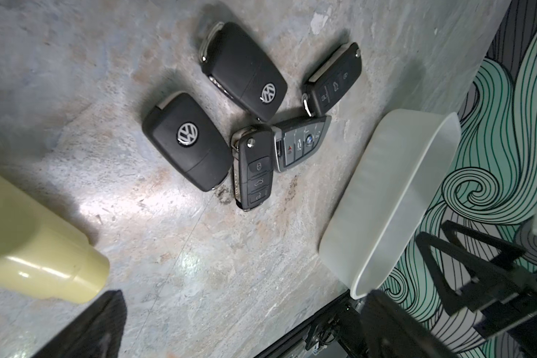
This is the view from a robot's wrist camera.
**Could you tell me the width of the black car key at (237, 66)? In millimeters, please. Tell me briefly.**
34 mm or so.

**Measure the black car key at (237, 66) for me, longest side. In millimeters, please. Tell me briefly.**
It's about 64 mm long.

